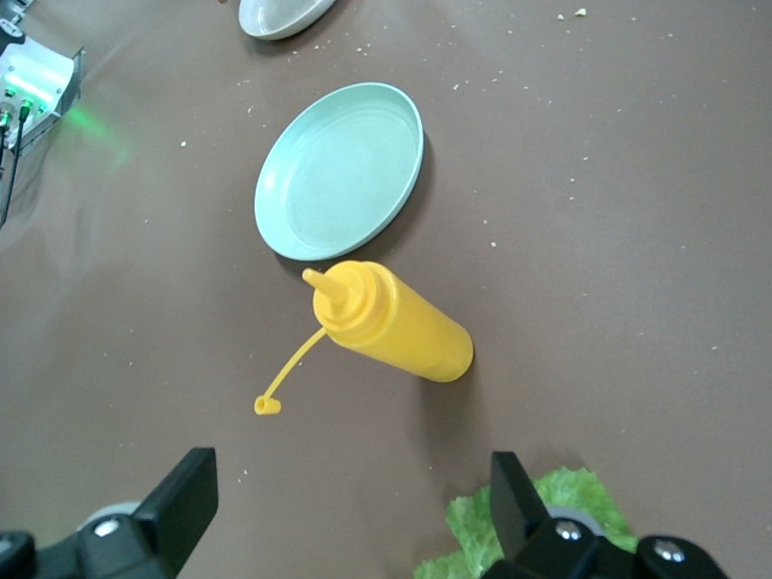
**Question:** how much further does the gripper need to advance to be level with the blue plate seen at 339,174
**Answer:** 0.337m

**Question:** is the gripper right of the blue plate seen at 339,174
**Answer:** Yes

